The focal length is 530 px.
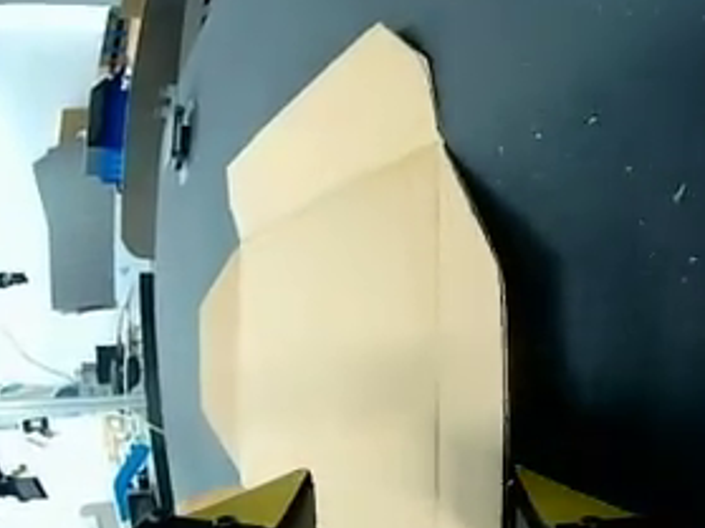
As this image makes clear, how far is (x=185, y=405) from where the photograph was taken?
1.745 ft

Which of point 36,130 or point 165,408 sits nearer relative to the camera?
point 165,408

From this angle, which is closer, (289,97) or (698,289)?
(698,289)

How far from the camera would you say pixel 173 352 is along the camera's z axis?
600 millimetres

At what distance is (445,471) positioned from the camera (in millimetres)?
122

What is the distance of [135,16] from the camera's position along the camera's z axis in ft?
6.455

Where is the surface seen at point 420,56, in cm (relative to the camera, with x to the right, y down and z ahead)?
(1.8, -5.8, 13.9)

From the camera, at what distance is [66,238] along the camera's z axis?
2.813 meters

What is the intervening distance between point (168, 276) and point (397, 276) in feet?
1.768

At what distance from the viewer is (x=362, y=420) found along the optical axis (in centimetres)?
16.3

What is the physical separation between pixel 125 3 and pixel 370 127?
233.1 centimetres

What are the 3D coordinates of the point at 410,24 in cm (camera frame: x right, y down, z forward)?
(1.6, -7.3, 14.9)

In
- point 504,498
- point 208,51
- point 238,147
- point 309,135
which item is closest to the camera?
point 504,498

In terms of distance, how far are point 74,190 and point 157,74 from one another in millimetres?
1375

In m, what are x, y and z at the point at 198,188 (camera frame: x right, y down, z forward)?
(-0.135, -0.066, 0.449)

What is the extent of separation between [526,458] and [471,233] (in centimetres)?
5.1

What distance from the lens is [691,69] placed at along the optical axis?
70 millimetres

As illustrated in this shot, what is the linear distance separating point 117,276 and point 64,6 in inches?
73.86

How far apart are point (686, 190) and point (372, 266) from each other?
0.101 meters

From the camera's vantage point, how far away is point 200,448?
459 millimetres

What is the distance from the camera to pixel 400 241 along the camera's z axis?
0.147m

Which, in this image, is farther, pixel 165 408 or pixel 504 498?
pixel 165 408

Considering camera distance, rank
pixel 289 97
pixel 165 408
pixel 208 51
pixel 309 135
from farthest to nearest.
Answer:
pixel 165 408, pixel 208 51, pixel 289 97, pixel 309 135
